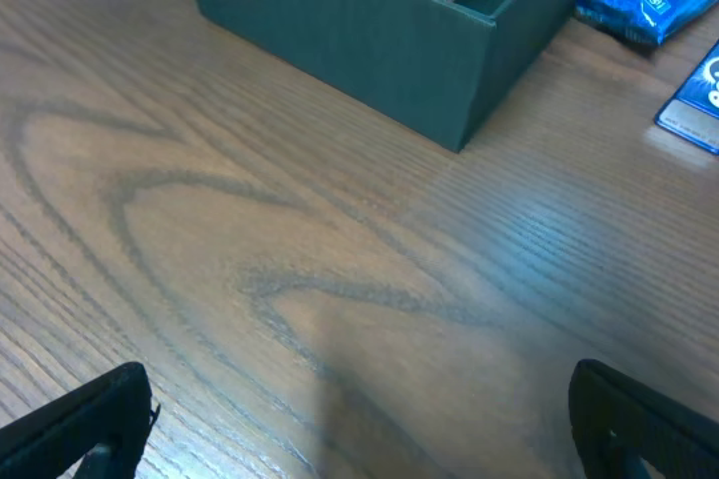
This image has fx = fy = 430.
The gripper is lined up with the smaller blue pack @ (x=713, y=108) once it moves 19 cm right and 4 cm up.
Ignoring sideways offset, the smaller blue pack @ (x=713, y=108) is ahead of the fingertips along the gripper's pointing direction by 16 cm.
